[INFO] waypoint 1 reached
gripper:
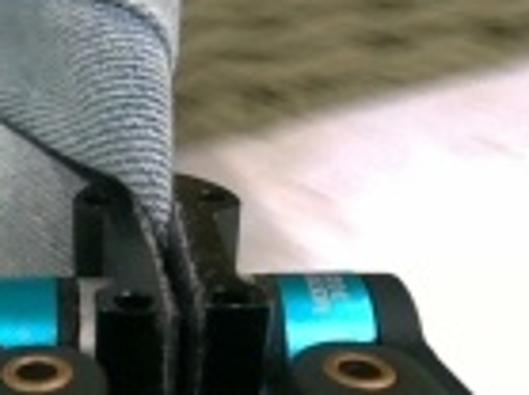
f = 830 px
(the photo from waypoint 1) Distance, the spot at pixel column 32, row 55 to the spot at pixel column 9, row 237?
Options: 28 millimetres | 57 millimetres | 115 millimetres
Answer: 28 millimetres
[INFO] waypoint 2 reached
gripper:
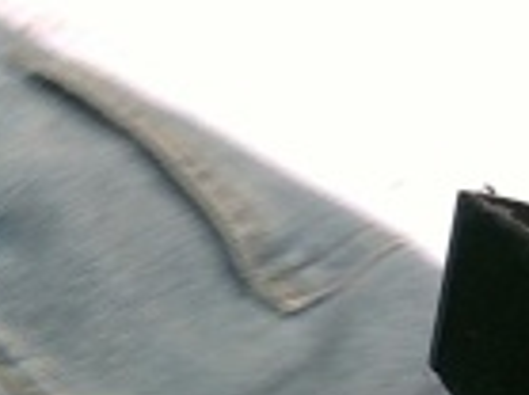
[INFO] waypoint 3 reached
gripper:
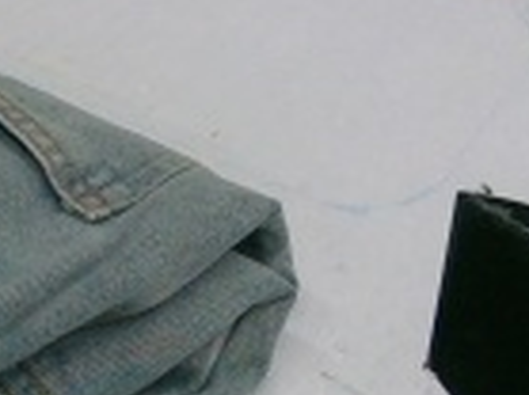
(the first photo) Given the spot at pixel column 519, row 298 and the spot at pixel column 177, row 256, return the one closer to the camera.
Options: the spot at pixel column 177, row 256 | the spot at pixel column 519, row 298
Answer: the spot at pixel column 177, row 256
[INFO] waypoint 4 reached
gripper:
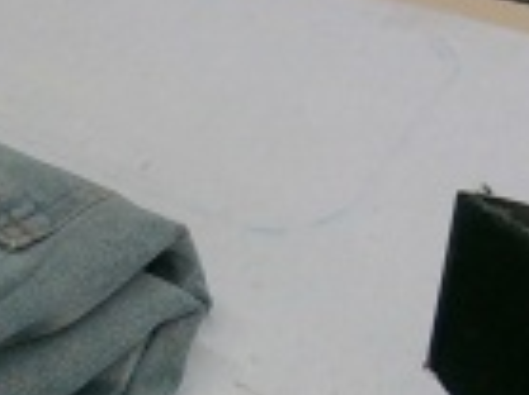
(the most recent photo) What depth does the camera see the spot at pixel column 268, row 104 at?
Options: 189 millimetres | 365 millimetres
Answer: 365 millimetres
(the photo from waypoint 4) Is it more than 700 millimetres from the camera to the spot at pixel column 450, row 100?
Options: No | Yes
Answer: No
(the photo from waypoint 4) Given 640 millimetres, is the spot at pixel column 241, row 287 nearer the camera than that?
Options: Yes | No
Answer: Yes
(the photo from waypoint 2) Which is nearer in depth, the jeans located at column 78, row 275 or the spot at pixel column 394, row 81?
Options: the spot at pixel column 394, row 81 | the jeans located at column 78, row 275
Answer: the jeans located at column 78, row 275
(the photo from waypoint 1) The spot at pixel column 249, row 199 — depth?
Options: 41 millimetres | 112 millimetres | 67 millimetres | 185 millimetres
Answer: 185 millimetres
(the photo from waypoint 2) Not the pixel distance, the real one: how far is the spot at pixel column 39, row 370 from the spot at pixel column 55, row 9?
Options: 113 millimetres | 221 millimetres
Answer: 221 millimetres
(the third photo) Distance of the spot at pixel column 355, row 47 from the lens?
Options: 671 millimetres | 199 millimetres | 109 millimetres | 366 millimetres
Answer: 366 millimetres
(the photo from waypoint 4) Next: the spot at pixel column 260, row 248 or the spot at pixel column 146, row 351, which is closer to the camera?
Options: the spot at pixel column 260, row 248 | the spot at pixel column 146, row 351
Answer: the spot at pixel column 146, row 351
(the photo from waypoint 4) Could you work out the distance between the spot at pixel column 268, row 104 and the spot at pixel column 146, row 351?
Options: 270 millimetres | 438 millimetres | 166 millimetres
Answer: 166 millimetres
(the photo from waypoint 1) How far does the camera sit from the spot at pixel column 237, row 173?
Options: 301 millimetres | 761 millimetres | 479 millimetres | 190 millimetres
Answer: 190 millimetres
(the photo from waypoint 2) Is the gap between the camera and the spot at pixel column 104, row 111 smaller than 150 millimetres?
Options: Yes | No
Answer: No
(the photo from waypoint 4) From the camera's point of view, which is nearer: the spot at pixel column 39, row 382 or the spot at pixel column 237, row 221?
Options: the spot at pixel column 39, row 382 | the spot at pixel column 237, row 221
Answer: the spot at pixel column 39, row 382
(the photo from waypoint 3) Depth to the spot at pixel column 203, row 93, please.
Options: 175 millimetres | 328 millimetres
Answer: 328 millimetres
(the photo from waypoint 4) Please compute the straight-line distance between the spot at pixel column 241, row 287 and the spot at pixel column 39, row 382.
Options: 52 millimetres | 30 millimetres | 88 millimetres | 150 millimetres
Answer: 88 millimetres
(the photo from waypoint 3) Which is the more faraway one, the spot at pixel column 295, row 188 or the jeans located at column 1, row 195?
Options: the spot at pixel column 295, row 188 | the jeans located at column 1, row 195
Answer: the spot at pixel column 295, row 188
